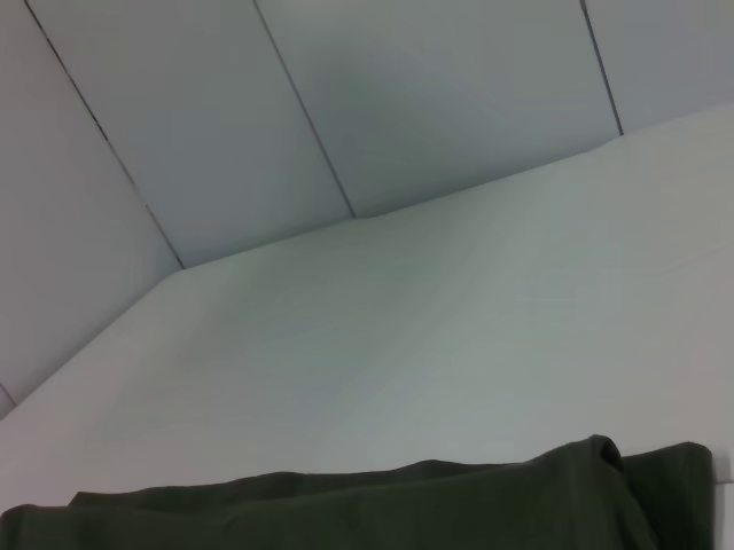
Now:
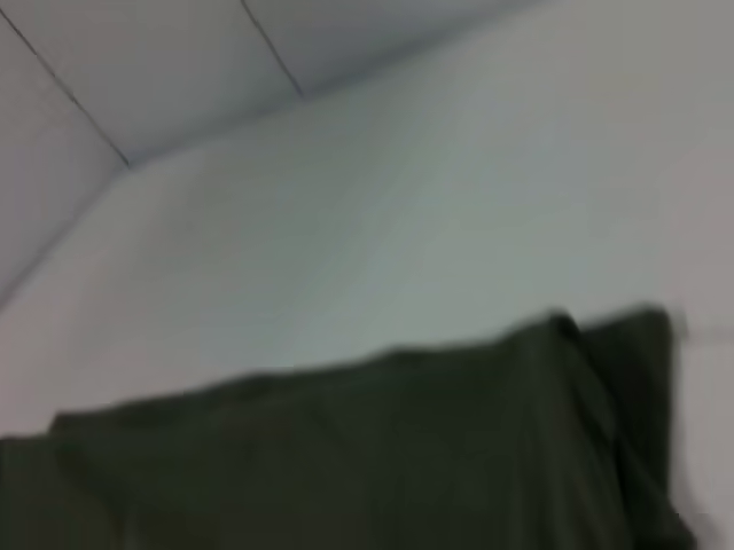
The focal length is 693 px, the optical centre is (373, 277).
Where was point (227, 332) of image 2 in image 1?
[260, 429]
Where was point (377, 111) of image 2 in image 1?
[428, 240]
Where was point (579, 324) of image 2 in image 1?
[621, 451]
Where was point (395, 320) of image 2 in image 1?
[431, 432]
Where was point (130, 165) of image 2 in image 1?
[184, 267]
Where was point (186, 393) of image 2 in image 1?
[212, 484]
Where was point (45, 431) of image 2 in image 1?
[67, 505]
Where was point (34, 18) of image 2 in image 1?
[124, 125]
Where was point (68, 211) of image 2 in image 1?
[119, 301]
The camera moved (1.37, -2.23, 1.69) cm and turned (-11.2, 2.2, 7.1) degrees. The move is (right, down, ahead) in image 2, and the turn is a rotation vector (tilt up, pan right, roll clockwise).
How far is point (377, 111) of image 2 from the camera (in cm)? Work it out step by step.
In image 1: (428, 240)
Lens distortion: small
With the camera's turn undone = (428, 240) rotated by (11.2, -2.2, -7.1) degrees = (389, 96)
Shift in y = 96 - 111 = -15 px
Pixels from centre = 96 - 277 = -181 px
Depth = (focal length · move down - pixels from centre · move ahead) / shift = (693 · (-2.23) - (-181) · 1.69) / (-15) = (-1545.39 - (-305.89)) / (-15) = -1239.5 / (-15) = 82.6 cm
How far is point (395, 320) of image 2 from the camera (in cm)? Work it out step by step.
In image 1: (431, 432)
Lens distortion: small
With the camera's turn undone = (431, 432) rotated by (11.2, -2.2, -7.1) degrees = (413, 288)
Shift in y = 288 - 320 = -32 px
Pixels from centre = 288 - 277 = 11 px
Depth = (focal length · move down - pixels from centre · move ahead) / shift = (693 · (-2.23) - 11 · 1.69) / (-32) = (-1545.39 - 18.59) / (-32) = -1563.98 / (-32) = 48.9 cm
